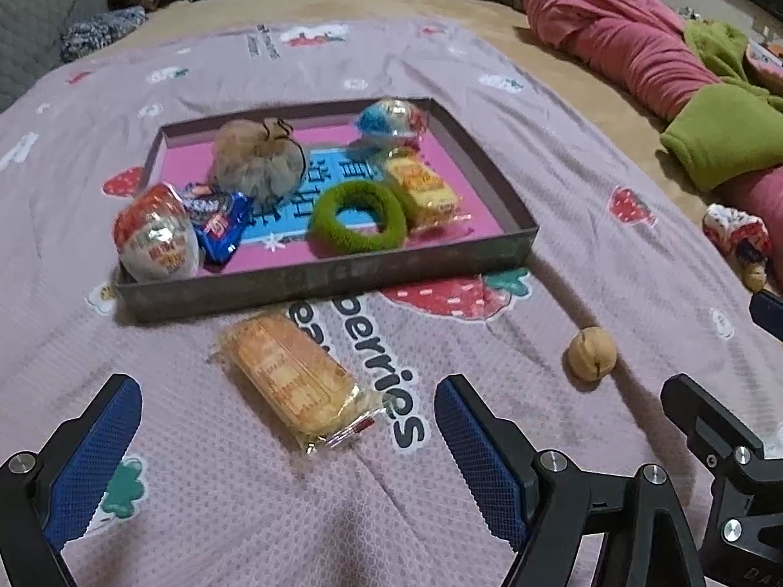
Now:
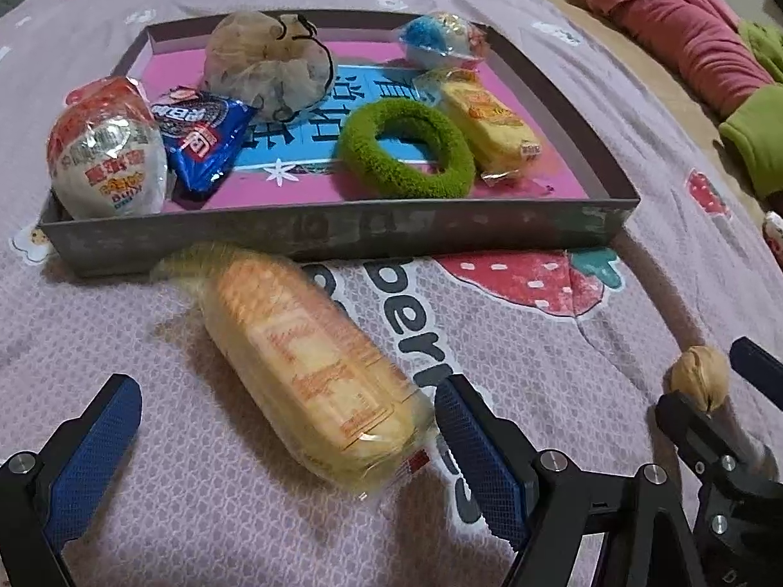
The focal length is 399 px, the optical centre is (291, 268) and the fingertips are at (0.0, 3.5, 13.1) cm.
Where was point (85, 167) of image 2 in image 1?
[148, 248]
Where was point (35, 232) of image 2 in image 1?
[103, 292]
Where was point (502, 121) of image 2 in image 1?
[427, 187]
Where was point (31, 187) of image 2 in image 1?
[94, 260]
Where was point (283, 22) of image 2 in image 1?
[267, 126]
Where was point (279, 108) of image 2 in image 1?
[269, 195]
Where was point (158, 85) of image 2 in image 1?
[178, 178]
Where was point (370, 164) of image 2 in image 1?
[330, 233]
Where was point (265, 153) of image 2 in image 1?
[262, 229]
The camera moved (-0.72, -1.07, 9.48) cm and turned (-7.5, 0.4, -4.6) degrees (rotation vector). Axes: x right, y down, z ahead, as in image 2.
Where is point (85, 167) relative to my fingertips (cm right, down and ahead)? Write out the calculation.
In image 1: (148, 248)
Lens distortion: too large to triangulate
Depth ≈ 14.3 cm
Right of the camera ≈ -8.4 cm
Down from the camera ≈ -4.1 cm
From the fingertips = (right, down, depth) - fingertips = (-8.4, -4.1, 14.3) - (0.0, 3.5, 13.1) = (-8.4, -7.6, 1.2) cm
Would closing now pinch that exact spot? no
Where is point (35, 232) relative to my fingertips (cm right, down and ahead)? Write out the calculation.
In image 1: (103, 292)
Lens distortion: too large to triangulate
Depth ≈ 18.2 cm
Right of the camera ≈ -13.8 cm
Down from the camera ≈ -2.0 cm
From the fingertips = (right, down, depth) - fingertips = (-13.8, -2.0, 18.2) - (0.0, 3.5, 13.1) = (-13.8, -5.5, 5.1) cm
Would closing now pinch that exact spot? no
